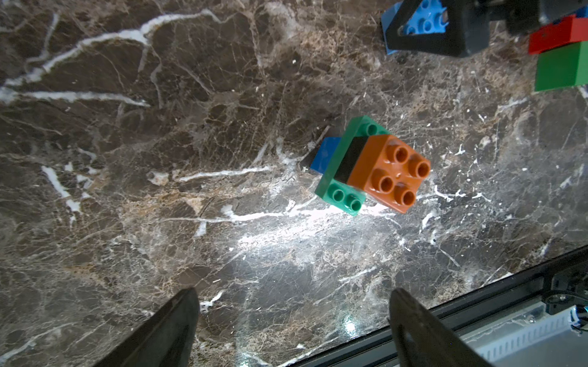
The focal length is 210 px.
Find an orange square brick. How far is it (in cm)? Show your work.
Pixel: (390, 170)
Edges: (359, 154), (419, 186)
Apparent size = √((419 - 359)² + (186 - 154)²) = 68 px
Real size ≈ 3.7 cm
Depth = focal length · real size / apparent size = 210 · 3.7 / 68 = 11.4 cm
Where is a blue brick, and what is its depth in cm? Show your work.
Pixel: (329, 144)
Edges: (316, 171), (333, 137)
Apparent size = √((333 - 316)² + (171 - 137)²) = 38 px
Real size ≈ 3.3 cm
Depth = focal length · real size / apparent size = 210 · 3.3 / 38 = 18.2 cm
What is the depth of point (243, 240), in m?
0.20
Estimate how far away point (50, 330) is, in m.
0.18
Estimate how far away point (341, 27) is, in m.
0.18
